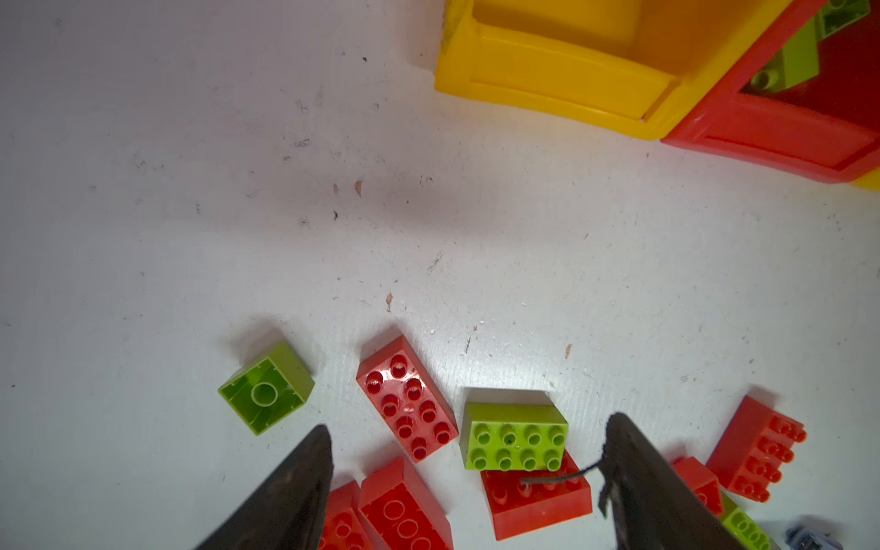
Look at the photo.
With the gripper at the image centre, which of its sides is less likely to bump the green brick at <267, 390>, left or right?

right

Is a left pan the correct fix for the green brick at <267, 390> being off-centre?

yes

